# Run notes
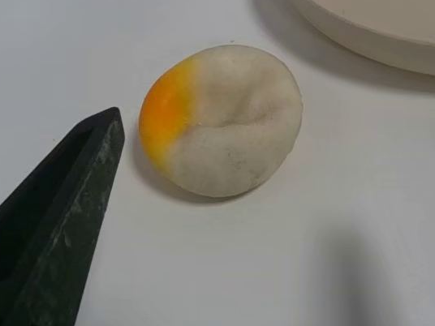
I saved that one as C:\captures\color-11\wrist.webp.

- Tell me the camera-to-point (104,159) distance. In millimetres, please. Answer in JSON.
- {"value_mm": 110}
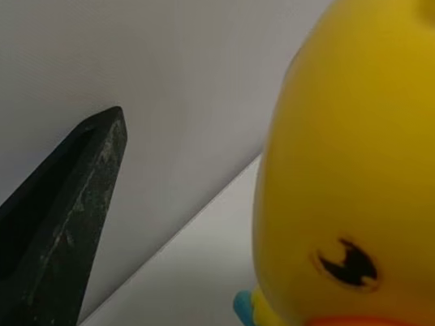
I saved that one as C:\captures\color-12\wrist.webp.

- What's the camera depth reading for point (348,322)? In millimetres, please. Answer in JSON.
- {"value_mm": 71}
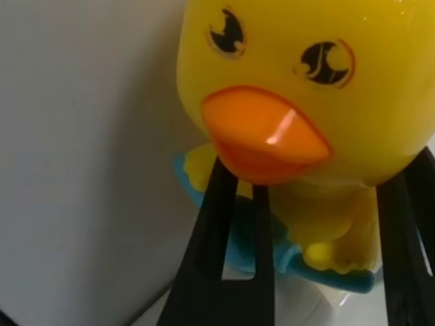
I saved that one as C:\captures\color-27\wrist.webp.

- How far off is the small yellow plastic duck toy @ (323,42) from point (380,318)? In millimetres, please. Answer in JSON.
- {"value_mm": 111}
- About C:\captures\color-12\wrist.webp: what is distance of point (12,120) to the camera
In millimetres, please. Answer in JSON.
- {"value_mm": 113}
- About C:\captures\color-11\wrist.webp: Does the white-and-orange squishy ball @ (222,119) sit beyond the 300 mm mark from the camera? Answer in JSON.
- {"value": false}
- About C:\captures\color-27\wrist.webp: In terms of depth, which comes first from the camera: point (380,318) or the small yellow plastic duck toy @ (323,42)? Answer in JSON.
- {"value": "small yellow plastic duck toy @ (323,42)"}
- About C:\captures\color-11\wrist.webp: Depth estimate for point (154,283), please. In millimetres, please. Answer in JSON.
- {"value_mm": 205}
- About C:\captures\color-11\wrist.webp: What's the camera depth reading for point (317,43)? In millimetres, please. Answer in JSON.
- {"value_mm": 271}
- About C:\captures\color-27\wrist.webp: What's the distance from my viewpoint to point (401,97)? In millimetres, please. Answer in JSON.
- {"value_mm": 79}
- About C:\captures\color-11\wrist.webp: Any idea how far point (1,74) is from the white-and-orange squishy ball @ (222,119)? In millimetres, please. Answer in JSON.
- {"value_mm": 152}
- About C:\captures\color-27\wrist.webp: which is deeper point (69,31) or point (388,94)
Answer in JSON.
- {"value": "point (69,31)"}
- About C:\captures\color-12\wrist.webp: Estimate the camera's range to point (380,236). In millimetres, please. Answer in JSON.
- {"value_mm": 64}
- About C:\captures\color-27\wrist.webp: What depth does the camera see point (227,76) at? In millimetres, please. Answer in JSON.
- {"value_mm": 85}
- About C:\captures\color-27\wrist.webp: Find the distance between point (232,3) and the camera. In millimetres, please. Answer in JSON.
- {"value_mm": 79}
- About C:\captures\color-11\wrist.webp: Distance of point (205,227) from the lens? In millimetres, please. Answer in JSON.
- {"value_mm": 216}
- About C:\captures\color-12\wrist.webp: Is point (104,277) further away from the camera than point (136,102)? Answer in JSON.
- {"value": true}
